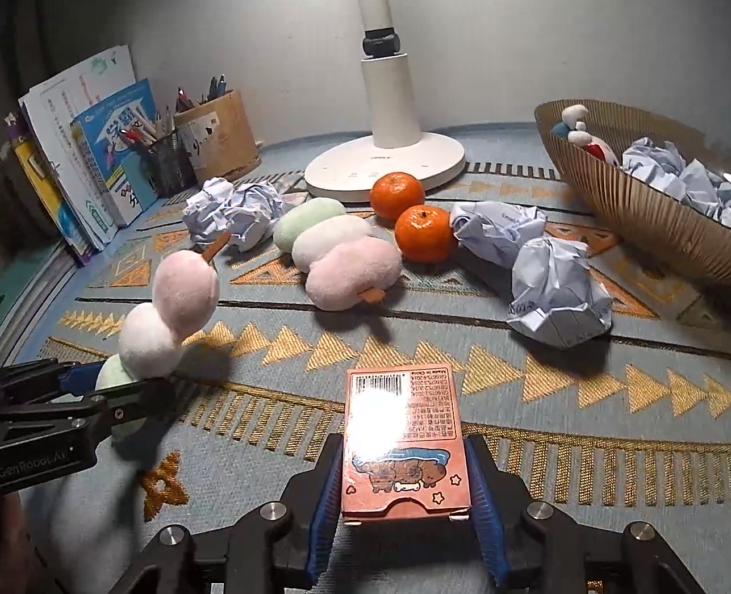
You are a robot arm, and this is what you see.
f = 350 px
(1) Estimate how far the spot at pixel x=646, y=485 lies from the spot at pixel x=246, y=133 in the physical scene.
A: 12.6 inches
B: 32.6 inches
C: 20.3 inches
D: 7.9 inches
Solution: C: 20.3 inches
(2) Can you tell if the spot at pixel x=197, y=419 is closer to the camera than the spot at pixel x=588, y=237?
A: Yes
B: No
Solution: A: Yes
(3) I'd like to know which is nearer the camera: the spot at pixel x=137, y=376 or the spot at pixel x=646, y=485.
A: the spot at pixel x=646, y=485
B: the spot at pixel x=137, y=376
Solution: A: the spot at pixel x=646, y=485
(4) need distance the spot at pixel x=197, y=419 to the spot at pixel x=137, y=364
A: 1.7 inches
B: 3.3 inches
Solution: A: 1.7 inches
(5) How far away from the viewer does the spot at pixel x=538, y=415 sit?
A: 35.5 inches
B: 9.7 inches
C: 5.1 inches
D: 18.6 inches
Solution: C: 5.1 inches
